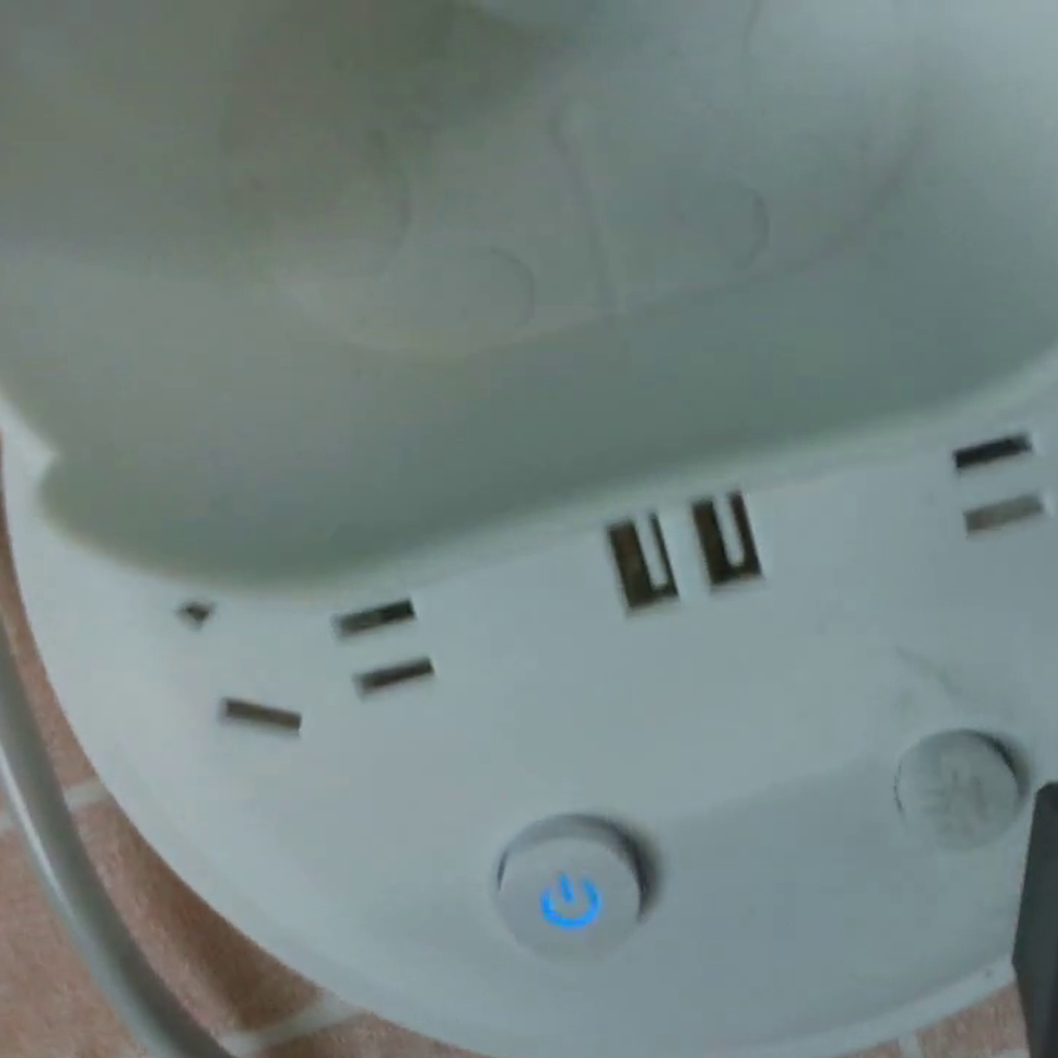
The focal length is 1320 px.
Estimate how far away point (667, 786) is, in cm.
13.4
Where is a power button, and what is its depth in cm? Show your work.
Location: (569, 883)
Opposite edges: (497, 888), (644, 888)
Span in pixels = 644 - 497 = 147 px
True span ≈ 1.5 cm
Depth = focal length · true span / span in pixels = 1320 · 1.5 / 147 = 13.5 cm
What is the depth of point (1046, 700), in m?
0.136
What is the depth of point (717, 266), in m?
0.121
